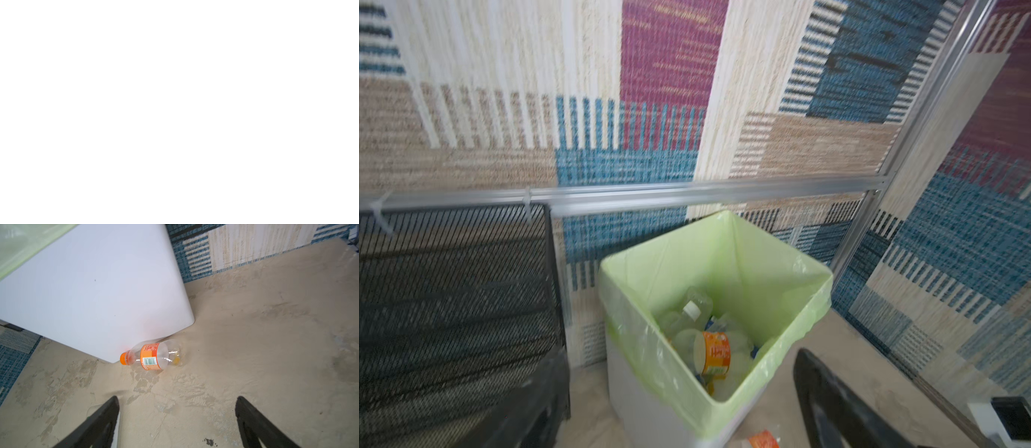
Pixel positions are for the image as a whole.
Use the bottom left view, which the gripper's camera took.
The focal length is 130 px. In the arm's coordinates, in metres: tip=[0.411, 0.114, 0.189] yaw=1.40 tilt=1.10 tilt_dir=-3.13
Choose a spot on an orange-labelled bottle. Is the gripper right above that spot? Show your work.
Orange-labelled bottle: pixel (153, 357)
Spot straight below the gripper: (209, 418)
Error right in the image: about -0.089 m
Error up in the image: about 0.100 m
Image right, in the arm's axes = (cos(yaw), sin(yaw)) = (cos(1.40), sin(1.40)) = (0.170, 0.985)
Image up, in the arm's axes = (-sin(yaw), cos(yaw)) = (-0.985, 0.170)
Move = error right * image right + error up * image up = -0.089 * (0.170, 0.985) + 0.100 * (-0.985, 0.170) = (-0.114, -0.071) m
Goal = tip + move = (0.411, 0.114) + (-0.114, -0.071) = (0.297, 0.043) m
Length of the move = sqrt((-0.114)^2 + (-0.071)^2) = 0.134 m
Lined up (within 0.02 m)? 0.134 >= 0.02, so no
